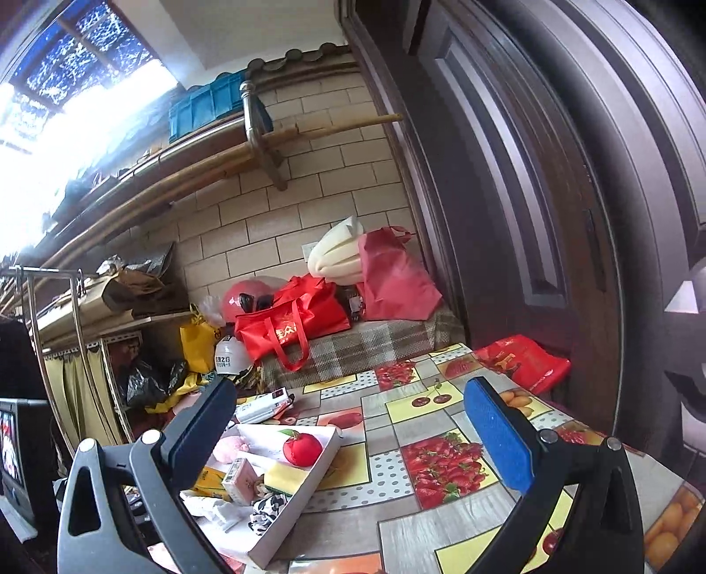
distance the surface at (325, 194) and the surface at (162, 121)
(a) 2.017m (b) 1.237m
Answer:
b
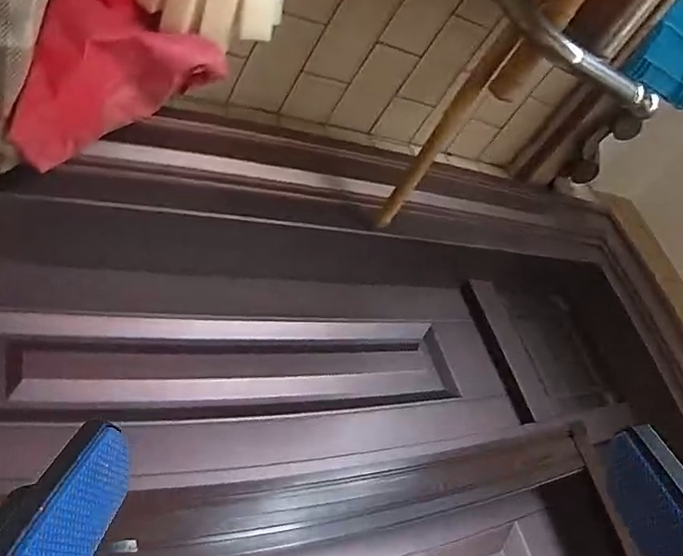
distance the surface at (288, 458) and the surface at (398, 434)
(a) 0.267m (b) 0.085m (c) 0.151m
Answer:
a
